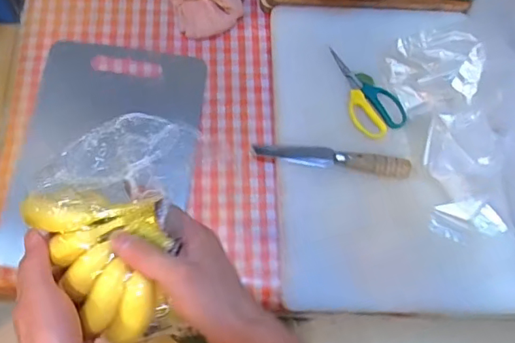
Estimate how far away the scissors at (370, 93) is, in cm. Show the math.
Opposite edges: (333, 49), (364, 133)
True span across the view ≈ 12.7 cm
Span in the image = √((364 − 333)² + (133 − 49)²) = 90 px
Focal length ≈ 500 px
Distance from the camera = focal length × true span ÷ span in the image = 500 × 12.7 ÷ 90 = 70.6 cm
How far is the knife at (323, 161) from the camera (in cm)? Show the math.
Opposite edges: (252, 146), (411, 170)
True span across the view ≈ 21.5 cm
Span in the image = √((411 − 252)² + (170 − 146)²) = 161 px
Distance from the camera = focal length × true span ÷ span in the image = 500 × 21.5 ÷ 161 = 66.8 cm
